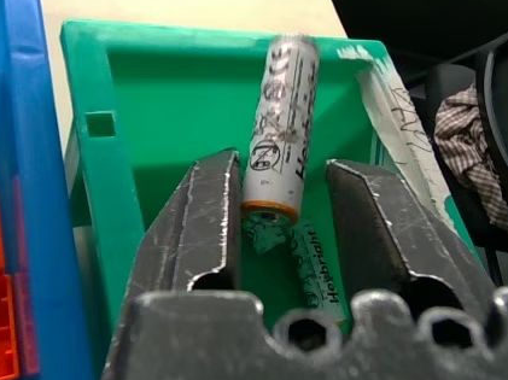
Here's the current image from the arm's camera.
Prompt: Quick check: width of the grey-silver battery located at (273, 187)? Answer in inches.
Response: 0.5 in

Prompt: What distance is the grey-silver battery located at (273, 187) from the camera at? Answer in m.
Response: 0.097 m

